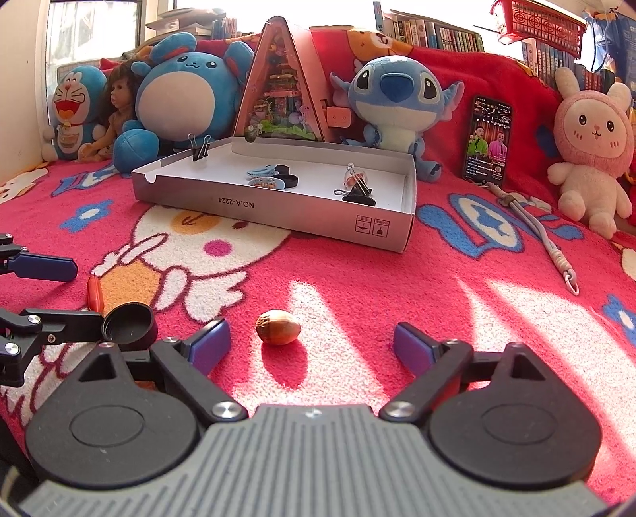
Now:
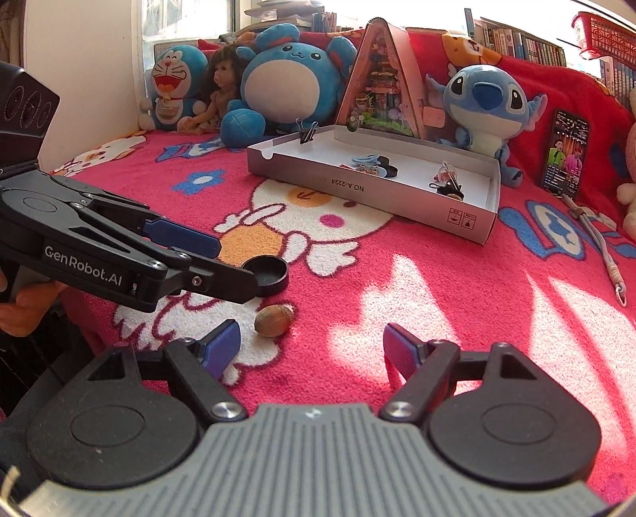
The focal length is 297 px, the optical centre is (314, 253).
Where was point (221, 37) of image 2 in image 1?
[124, 54]
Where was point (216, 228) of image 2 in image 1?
[93, 271]
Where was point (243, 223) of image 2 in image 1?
[120, 262]
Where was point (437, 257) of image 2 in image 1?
[345, 278]
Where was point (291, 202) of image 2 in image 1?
[175, 230]
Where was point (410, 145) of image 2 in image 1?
[313, 150]
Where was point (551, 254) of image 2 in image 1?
[485, 251]
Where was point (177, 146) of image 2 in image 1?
[73, 176]
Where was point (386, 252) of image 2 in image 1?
[281, 280]
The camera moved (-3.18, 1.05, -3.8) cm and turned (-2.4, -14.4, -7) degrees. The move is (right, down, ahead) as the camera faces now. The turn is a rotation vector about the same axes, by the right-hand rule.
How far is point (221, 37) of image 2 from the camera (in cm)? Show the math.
Match in image 1: (124, 54)
Lens distortion: too large to triangulate
Depth by eye ≈ 68.7 cm
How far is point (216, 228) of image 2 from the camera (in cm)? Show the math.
Match in image 1: (93, 271)
Lens distortion: too large to triangulate
Depth by eye ≈ 26.2 cm
